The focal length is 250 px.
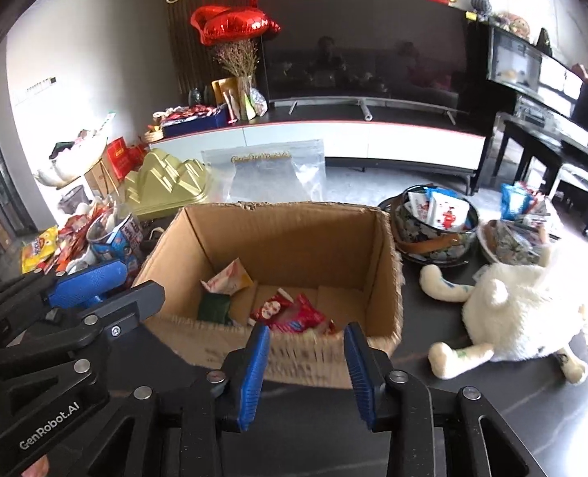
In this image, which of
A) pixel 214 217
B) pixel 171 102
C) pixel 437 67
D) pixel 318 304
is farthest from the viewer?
pixel 171 102

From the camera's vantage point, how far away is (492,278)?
23.9 cm

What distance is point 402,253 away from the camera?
386 millimetres

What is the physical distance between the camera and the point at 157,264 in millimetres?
242

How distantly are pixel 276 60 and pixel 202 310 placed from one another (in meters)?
1.429

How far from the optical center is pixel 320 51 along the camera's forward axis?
112.7cm

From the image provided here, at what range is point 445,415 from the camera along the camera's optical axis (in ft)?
0.187

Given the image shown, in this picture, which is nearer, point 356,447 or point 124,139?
point 356,447

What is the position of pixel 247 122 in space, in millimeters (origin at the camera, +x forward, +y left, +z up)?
(1261, 260, 637)

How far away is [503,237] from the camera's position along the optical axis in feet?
1.114

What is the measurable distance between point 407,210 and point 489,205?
127.9 cm

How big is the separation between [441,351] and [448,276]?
160mm

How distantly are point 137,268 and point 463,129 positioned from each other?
1527 millimetres

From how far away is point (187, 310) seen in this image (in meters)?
0.295

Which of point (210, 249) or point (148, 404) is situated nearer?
point (148, 404)

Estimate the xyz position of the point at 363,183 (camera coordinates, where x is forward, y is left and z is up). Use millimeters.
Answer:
(1377, -391, 319)

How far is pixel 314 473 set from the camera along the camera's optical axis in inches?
7.04

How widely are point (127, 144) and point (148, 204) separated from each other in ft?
8.514

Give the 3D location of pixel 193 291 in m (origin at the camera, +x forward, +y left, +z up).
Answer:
(0.312, 0.134, -0.069)

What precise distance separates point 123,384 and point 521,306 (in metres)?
0.549

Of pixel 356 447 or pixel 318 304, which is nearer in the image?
pixel 356 447

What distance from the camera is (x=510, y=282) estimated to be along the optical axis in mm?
227

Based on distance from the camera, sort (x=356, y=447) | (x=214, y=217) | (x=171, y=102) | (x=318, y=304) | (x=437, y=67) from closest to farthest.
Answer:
1. (x=356, y=447)
2. (x=214, y=217)
3. (x=318, y=304)
4. (x=437, y=67)
5. (x=171, y=102)
